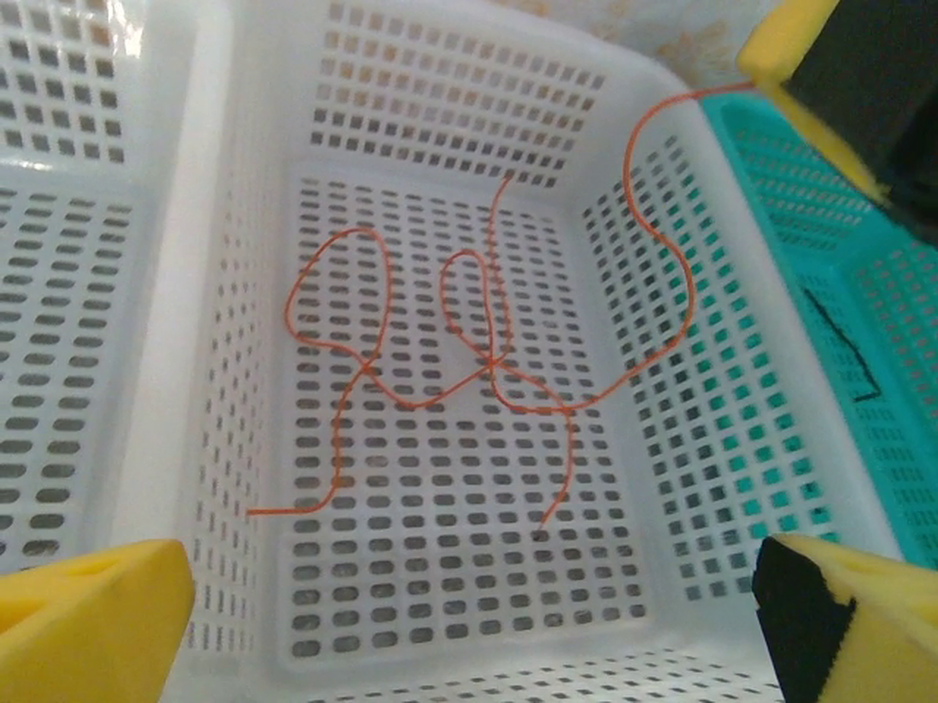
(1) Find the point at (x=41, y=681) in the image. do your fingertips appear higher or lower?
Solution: higher
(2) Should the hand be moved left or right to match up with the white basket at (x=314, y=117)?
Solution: left
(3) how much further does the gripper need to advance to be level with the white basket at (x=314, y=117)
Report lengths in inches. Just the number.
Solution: 11
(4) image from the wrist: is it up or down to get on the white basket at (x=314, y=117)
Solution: up
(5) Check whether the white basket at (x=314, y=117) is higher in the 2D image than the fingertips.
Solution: yes
